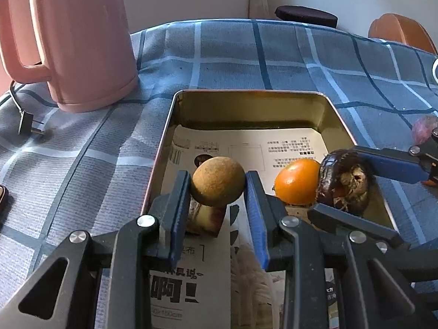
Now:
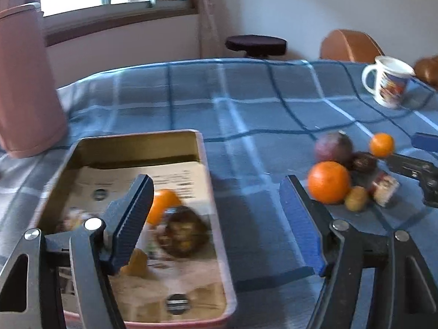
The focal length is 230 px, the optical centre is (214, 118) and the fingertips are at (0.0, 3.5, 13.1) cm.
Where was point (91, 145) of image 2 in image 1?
[192, 98]
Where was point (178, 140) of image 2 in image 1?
[297, 102]
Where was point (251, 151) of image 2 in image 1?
[358, 123]
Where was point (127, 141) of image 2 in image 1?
[238, 97]
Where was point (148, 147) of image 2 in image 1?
[262, 107]
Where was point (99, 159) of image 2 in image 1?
[200, 117]
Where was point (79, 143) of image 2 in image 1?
[179, 96]
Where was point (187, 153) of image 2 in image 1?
[304, 118]
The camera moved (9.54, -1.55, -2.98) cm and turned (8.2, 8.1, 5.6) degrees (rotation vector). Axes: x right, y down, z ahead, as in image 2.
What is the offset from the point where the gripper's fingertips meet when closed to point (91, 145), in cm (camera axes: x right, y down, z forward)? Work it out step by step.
Same point in image 1: (192, 98)
Lens distortion: too large to triangulate
Depth by eye ≈ 24.2 cm
Right of the camera ≈ -14.6 cm
Down from the camera ≈ 3.2 cm
Offset = (right, down, depth) − fingertips = (-14.6, 3.2, 24.2) − (0.0, 3.5, 13.1) = (-14.6, -0.3, 11.1) cm
Between the fingers? no
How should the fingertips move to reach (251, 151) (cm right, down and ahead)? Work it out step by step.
Same point in image 1: (358, 123)
Lens distortion: too large to triangulate
Depth by eye ≈ 29.2 cm
Right of the camera = (x − centre x) × depth / focal length = (251 − 214) × 29.2 / 230 = 4.7 cm
Down from the camera = (y − centre y) × depth / focal length = (151 − 118) × 29.2 / 230 = 4.2 cm
Offset = (right, down, depth) − fingertips = (4.7, 4.2, 29.2) − (0.0, 3.5, 13.1) = (4.7, 0.7, 16.1) cm
Between the fingers? no
